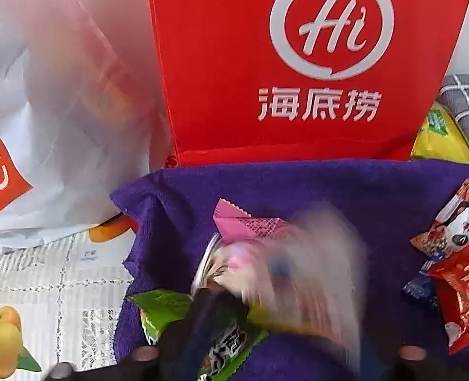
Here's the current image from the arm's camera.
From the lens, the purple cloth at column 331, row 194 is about 25 cm away.
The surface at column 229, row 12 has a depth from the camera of 16 cm.
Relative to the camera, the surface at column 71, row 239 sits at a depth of 24 cm.
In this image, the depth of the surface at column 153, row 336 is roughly 13 cm.
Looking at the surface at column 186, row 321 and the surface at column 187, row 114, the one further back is the surface at column 187, row 114.
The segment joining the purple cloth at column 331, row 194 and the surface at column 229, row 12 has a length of 17 cm.
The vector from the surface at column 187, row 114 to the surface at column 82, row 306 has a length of 17 cm.
